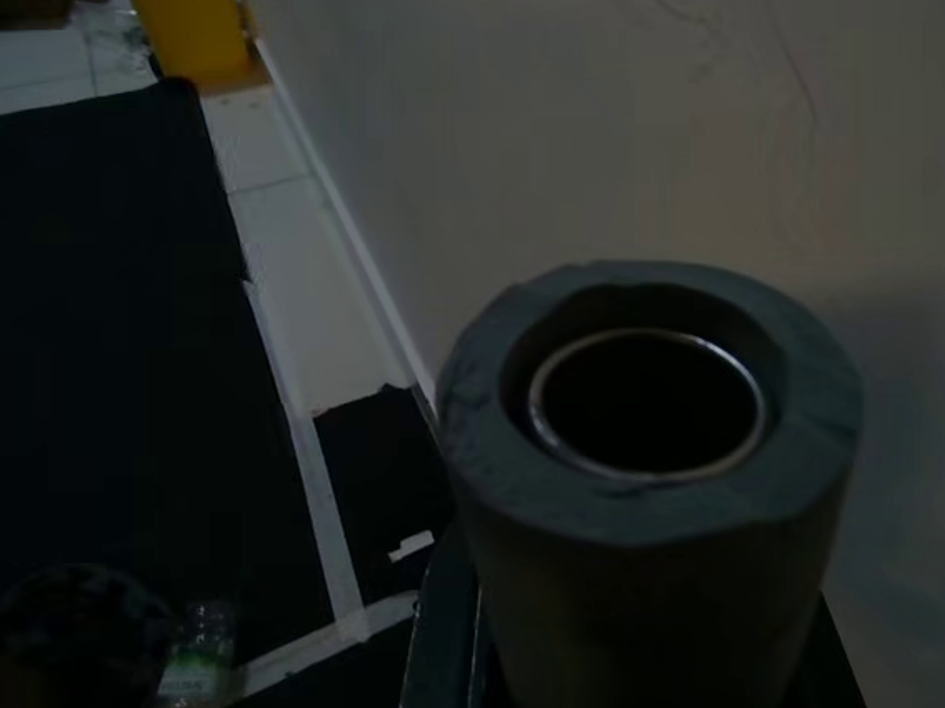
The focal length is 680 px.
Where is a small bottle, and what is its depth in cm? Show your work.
Pixel: (194, 680)
Opposite edges: (168, 655), (227, 675)
Apparent size = sqrt((227 - 168)^2 + (675 - 655)^2) = 62 px
Real size: about 6.1 cm
Distance from the camera = focal length * real size / apparent size = 680 * 6.1 / 62 = 66.9 cm
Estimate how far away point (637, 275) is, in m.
0.069
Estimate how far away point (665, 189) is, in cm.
26.0
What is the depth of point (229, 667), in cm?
69.8
